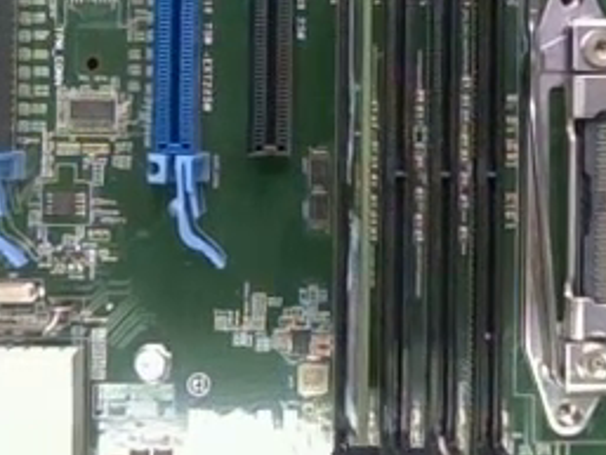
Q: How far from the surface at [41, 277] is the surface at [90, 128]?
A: Somewhere around 0.034 meters.
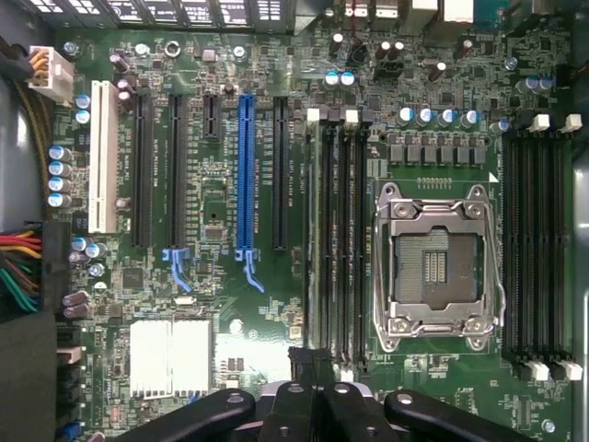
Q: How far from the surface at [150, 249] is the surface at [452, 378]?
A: Somewhere around 0.201 meters.
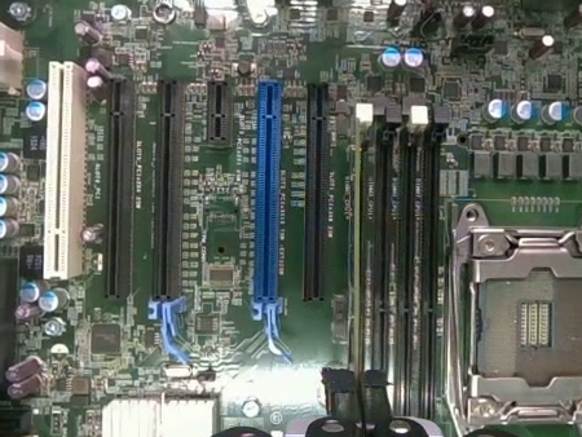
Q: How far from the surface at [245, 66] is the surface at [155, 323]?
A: Somewhere around 0.115 meters.
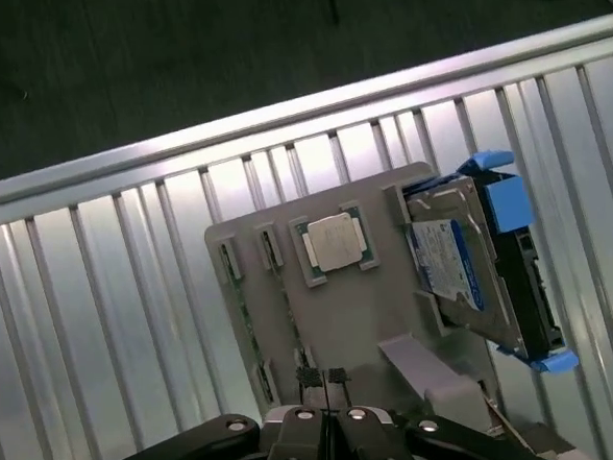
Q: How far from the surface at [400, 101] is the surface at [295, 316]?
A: Somewhere around 0.214 meters.
